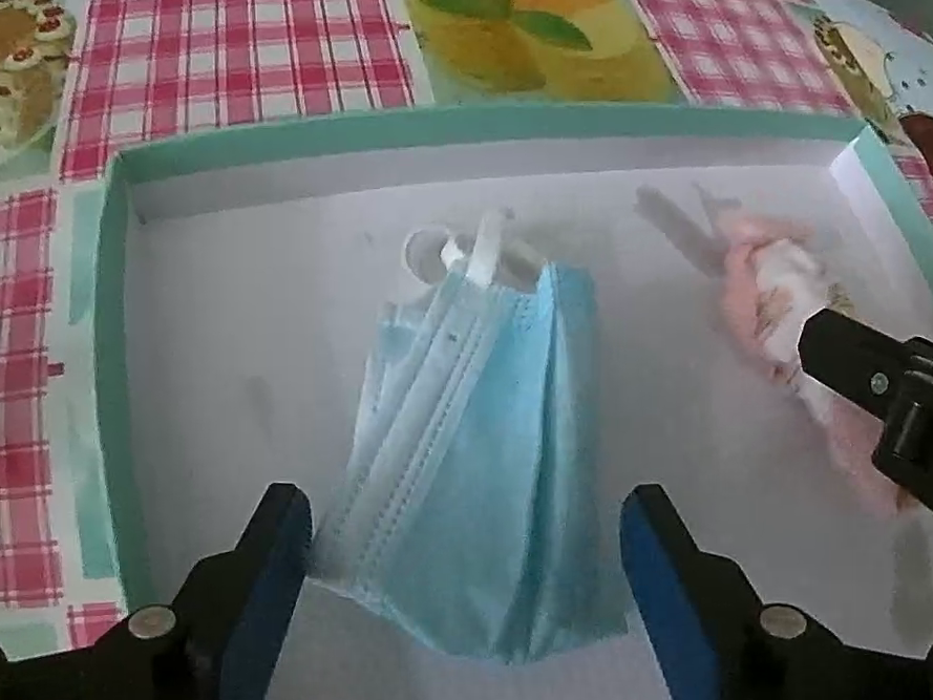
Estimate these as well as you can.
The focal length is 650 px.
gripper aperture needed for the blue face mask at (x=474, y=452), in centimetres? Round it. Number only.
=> 5
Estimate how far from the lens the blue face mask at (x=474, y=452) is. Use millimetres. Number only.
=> 131
